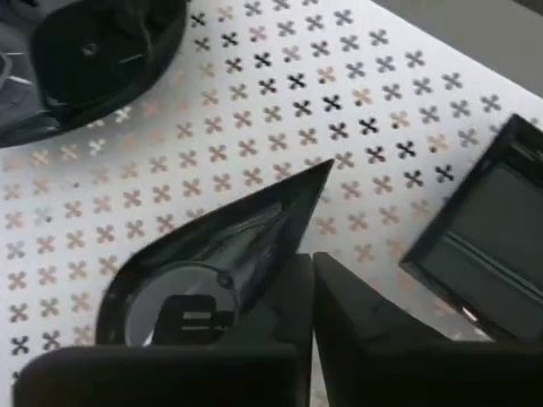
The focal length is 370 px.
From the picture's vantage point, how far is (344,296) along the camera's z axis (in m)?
0.076

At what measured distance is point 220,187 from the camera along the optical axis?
0.438 ft

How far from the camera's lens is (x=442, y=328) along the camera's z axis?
0.391ft

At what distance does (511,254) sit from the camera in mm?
118

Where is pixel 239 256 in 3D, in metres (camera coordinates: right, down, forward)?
(-0.010, 0.017, 0.117)

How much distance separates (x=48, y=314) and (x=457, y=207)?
0.481 feet

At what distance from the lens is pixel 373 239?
4.97 inches

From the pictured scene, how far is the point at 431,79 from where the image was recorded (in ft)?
0.439

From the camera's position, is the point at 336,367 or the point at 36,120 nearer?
the point at 336,367

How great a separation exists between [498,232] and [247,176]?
3.43 inches

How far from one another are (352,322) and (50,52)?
0.128m

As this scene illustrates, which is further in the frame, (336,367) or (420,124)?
(420,124)

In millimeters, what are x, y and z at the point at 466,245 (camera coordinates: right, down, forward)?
(65, 14, 121)

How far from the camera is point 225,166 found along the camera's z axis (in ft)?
0.442

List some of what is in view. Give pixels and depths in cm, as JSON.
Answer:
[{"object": "rounded plate", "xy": [54, 62], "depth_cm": 12.4}, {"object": "square plate", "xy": [518, 244], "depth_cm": 11.8}, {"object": "glossy black teardrop plate", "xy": [216, 262], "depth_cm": 11.7}, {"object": "white perforated stand", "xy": [22, 215], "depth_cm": 13.7}]

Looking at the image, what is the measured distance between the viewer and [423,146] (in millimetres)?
130

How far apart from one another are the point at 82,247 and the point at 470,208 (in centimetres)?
13.7
